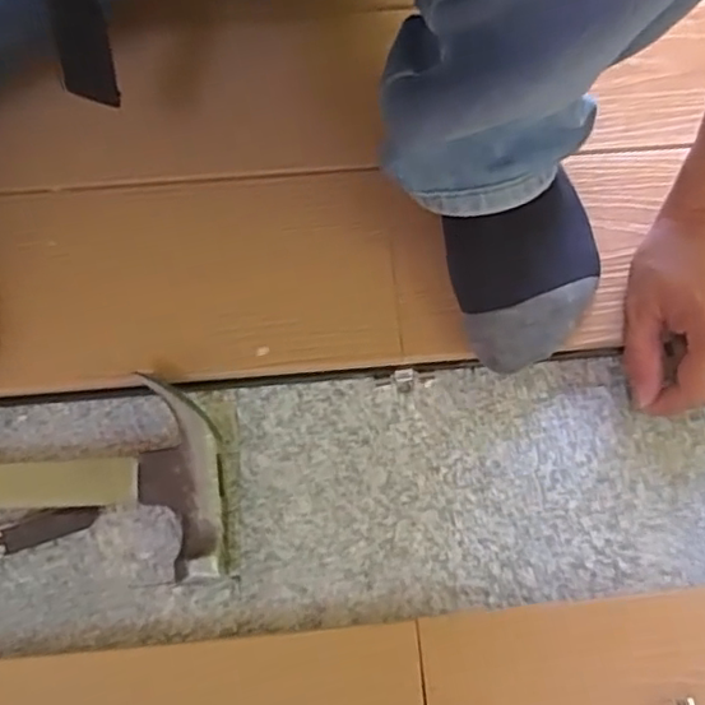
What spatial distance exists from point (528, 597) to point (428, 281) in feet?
0.692

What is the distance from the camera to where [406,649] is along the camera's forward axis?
1.295ft

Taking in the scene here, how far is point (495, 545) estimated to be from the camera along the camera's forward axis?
43.4cm

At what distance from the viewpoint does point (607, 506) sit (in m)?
0.437

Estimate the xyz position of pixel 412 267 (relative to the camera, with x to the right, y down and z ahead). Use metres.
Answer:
(0.042, -0.055, 0.495)

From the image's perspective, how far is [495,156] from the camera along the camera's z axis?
0.431 metres

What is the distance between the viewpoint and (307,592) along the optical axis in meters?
0.428

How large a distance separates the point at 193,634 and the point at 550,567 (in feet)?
0.696

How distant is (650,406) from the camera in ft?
1.424

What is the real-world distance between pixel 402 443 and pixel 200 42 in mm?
369

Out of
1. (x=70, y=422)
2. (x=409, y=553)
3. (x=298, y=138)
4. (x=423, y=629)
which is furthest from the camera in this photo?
(x=298, y=138)

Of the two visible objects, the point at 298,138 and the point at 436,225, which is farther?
the point at 298,138

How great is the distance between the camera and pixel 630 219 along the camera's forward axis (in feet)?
1.643

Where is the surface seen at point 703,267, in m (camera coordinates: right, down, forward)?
(0.204, -0.048, 0.416)

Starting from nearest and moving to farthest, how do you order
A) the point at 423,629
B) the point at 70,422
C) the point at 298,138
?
the point at 423,629, the point at 70,422, the point at 298,138

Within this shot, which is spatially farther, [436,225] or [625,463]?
[436,225]

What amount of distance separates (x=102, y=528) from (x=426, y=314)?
0.239m

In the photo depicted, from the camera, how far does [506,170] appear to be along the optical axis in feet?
1.437

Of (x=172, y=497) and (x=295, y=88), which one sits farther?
(x=295, y=88)

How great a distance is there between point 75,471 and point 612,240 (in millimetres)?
372

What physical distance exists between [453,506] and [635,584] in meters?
0.118

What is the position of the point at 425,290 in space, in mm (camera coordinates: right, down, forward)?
(50, -39, 487)

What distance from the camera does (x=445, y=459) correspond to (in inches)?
18.15
